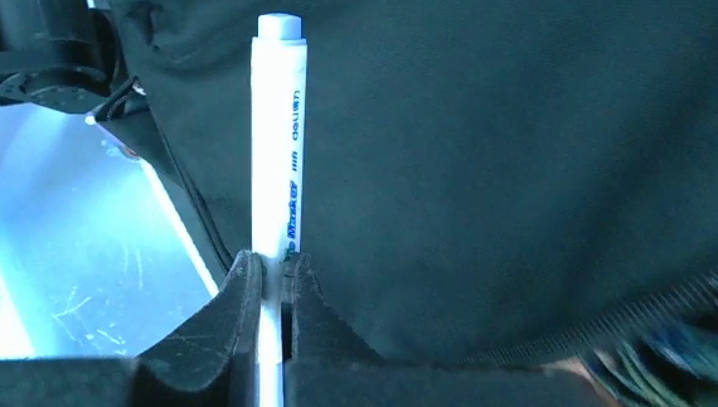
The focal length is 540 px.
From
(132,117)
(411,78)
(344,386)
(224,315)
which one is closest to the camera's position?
(344,386)

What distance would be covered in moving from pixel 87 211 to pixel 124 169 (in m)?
0.079

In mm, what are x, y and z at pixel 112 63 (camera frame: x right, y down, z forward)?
(-161, -91, 337)

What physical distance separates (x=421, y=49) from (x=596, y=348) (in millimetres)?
115

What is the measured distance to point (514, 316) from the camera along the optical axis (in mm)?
177

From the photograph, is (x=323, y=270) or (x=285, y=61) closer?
(x=285, y=61)

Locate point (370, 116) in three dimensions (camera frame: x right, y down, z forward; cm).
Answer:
(0.4, -3.5, 21.7)

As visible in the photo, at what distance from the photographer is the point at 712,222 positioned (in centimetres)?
14.2

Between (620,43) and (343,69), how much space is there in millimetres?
102

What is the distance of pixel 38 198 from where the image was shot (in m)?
0.562

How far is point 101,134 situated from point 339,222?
0.355 metres

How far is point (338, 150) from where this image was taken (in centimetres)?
22.7

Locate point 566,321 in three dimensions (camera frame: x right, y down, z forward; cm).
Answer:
(5.9, 3.4, 16.3)

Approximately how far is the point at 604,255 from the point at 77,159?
1.638 ft

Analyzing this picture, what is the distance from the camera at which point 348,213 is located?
0.737ft

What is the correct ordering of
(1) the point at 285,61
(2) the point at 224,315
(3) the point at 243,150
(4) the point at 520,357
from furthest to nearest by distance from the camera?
(3) the point at 243,150 > (4) the point at 520,357 > (1) the point at 285,61 > (2) the point at 224,315

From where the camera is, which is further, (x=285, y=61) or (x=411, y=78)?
(x=411, y=78)

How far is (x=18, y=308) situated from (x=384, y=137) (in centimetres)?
60.5

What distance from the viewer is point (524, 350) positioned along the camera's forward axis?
171mm

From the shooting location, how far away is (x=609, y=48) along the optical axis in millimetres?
162

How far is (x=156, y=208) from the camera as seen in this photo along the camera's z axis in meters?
0.453

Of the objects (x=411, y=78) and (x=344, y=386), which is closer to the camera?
(x=344, y=386)

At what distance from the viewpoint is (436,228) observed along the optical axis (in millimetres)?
199
